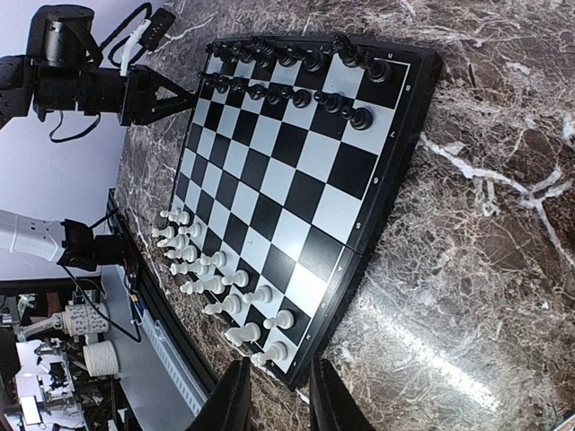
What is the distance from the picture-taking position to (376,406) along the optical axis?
0.645 ft

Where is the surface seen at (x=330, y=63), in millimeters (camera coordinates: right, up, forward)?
(39, 116, 212)

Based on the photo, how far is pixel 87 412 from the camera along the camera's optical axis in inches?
92.83

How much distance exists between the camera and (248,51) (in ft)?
0.893

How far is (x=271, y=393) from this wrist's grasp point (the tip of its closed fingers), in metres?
0.226

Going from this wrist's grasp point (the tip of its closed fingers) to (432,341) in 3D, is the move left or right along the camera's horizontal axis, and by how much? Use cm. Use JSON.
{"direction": "right", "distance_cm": 9.9}

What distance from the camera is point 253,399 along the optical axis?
0.299 meters

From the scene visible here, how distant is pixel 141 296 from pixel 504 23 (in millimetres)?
634

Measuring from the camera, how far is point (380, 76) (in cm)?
17.6

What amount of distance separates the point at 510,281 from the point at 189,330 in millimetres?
387

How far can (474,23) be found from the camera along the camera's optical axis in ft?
0.479

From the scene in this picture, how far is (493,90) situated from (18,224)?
62.0 centimetres

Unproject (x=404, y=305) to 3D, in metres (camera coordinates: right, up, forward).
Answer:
(0.084, -0.060, 0.189)

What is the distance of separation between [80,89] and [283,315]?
0.326 metres

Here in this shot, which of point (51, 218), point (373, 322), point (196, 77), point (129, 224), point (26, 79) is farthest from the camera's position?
point (51, 218)

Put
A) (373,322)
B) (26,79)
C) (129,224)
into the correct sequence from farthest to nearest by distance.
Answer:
1. (129,224)
2. (26,79)
3. (373,322)

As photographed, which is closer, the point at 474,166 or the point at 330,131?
the point at 474,166

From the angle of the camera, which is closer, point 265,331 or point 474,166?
point 474,166

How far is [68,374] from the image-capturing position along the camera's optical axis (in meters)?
2.647

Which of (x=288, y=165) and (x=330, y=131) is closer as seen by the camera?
(x=330, y=131)

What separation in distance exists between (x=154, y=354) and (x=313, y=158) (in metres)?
0.468

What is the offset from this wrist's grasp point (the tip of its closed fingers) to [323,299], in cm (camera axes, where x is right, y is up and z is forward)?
(3.2, -0.8, 12.3)

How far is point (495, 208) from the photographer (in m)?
0.148

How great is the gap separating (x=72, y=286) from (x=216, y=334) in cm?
64.9

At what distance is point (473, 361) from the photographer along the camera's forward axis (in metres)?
0.151

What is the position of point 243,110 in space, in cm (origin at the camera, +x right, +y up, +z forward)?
(-3.4, 10.1, 28.4)

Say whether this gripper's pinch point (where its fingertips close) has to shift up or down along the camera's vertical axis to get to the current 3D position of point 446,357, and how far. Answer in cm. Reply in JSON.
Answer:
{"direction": "down", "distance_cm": 3.9}
